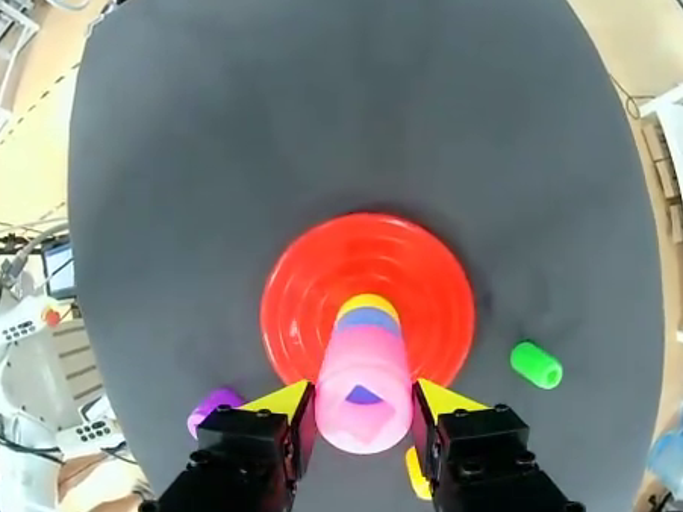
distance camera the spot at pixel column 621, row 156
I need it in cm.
22.6 cm
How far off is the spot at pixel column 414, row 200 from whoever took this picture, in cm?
25.1 cm
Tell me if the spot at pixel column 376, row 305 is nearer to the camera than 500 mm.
Yes
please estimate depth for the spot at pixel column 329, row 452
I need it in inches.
10.1 in
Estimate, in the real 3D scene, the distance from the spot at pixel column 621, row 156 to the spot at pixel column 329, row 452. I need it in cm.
42.0 cm
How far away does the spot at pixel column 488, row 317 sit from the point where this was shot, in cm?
24.5 cm
